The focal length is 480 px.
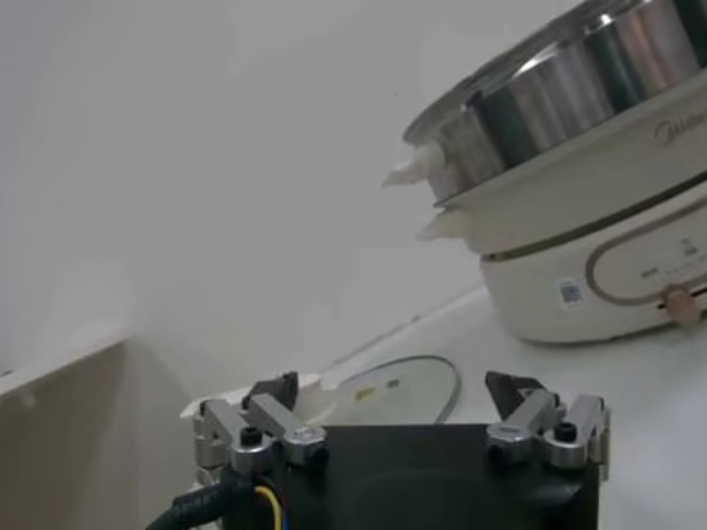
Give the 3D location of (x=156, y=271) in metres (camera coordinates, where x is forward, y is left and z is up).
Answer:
(0.732, 0.301, -0.010)

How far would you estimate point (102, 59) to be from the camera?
70.2cm

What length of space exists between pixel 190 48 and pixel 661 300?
2.246ft

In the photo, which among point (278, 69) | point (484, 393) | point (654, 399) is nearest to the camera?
point (654, 399)

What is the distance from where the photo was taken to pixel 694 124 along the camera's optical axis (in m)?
0.28

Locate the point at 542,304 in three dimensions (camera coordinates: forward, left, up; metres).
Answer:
(0.345, -0.139, -0.029)

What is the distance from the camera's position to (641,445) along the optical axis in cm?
24.1

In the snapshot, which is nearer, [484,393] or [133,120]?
[484,393]

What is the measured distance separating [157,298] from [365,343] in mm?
327

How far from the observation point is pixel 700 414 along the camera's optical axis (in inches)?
9.46

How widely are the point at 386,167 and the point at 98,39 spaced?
458mm

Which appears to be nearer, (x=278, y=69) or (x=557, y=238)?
(x=557, y=238)

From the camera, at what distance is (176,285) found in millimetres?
734

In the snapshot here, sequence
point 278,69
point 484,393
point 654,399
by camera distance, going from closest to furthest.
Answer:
point 654,399, point 484,393, point 278,69

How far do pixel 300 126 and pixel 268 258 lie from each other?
204 mm

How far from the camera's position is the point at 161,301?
736mm

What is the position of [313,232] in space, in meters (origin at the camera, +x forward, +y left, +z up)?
(0.728, 0.061, 0.049)

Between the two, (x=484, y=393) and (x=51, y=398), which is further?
(x=51, y=398)

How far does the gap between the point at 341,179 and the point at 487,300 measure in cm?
27.9

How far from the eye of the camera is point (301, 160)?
719mm

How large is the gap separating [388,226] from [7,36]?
61.5 cm

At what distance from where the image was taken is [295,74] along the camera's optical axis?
27.85 inches

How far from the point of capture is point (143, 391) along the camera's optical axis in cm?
75.0
